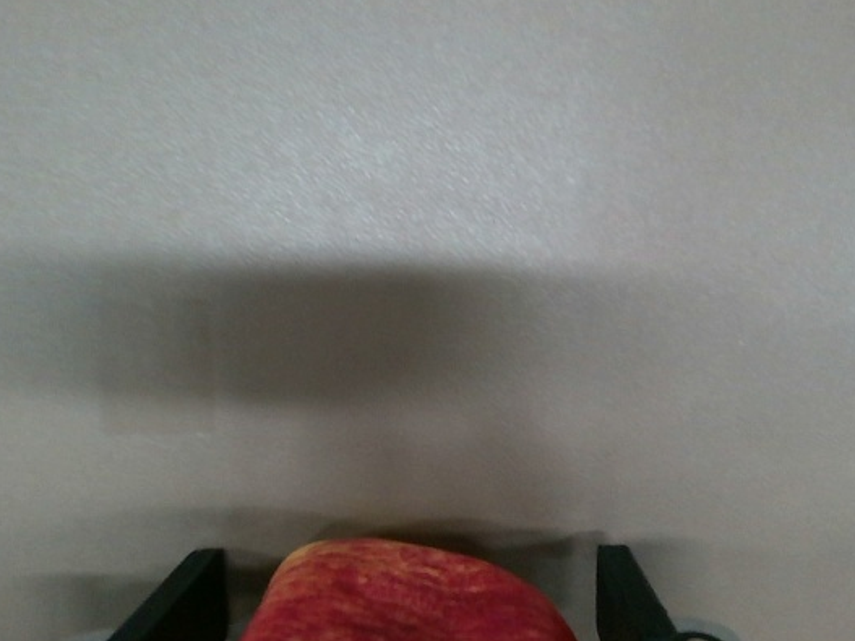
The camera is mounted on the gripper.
Query: What distance is the apple from the robot's fingertips (m)?
Result: 0.049 metres.
